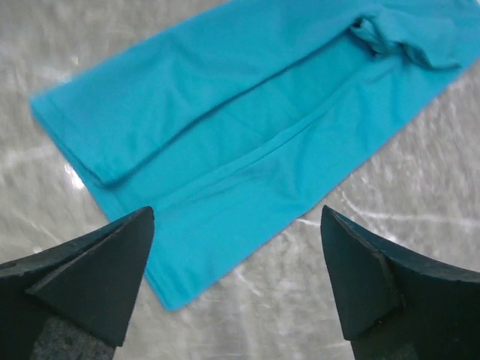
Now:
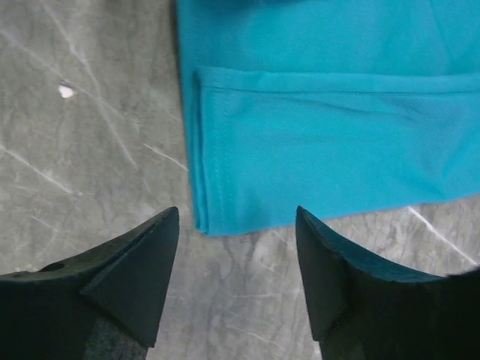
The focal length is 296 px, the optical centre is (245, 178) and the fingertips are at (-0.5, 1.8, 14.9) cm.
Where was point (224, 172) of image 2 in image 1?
[164, 268]
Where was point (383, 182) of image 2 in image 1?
[263, 218]
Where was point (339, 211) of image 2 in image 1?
[246, 251]
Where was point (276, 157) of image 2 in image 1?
[192, 241]
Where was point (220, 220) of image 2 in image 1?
[176, 296]
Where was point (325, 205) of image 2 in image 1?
[236, 252]
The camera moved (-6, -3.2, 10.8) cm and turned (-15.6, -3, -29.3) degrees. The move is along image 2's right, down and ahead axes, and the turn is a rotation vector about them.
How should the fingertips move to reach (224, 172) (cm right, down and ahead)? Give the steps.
In image 1: (164, 268)
Lens distortion: small
Without the rotation = (164, 268) rotated by (15.6, 3, 29.3) degrees = (169, 143)
Parallax in x = 169 - 224 = -55 px
Pixels from centre = 169 - 245 = -76 px
Depth = (focal length * move right - pixels from centre * move ahead) / parallax = (296 * (-6) - (-76) * 10.8) / (-55) = (-1776 - (-820.8)) / (-55) = -955.2 / (-55) = 17.4 cm
Right of the camera = (x - centre x) * depth / focal length = (224 - 245) * 17.4 / 296 = -1.2 cm
Down from the camera = (y - centre y) * depth / focal length = (172 - 178) * 17.4 / 296 = -0.4 cm
From the fingertips = (right, down, depth) - fingertips = (-1.2, -0.4, 17.4) - (-0.5, 1.8, 14.9) = (-0.7, -2.2, 2.5) cm
Between the fingers? no
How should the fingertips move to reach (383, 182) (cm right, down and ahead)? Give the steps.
In image 1: (263, 218)
Lens distortion: small
Without the rotation = (263, 218) rotated by (15.6, 3, 29.3) degrees = (276, 148)
Parallax in x = 276 - 383 = -107 px
Pixels from centre = 276 - 245 = 31 px
Depth = (focal length * move right - pixels from centre * move ahead) / parallax = (296 * (-6) - 31 * 10.8) / (-107) = (-1776 - 334.8) / (-107) = -2110.8 / (-107) = 19.7 cm
Right of the camera = (x - centre x) * depth / focal length = (383 - 245) * 19.7 / 296 = 9.2 cm
Down from the camera = (y - centre y) * depth / focal length = (182 - 178) * 19.7 / 296 = 0.3 cm
From the fingertips = (right, down, depth) - fingertips = (9.2, 0.3, 19.7) - (-0.5, 1.8, 14.9) = (9.7, -1.5, 4.8) cm
Between the fingers? no
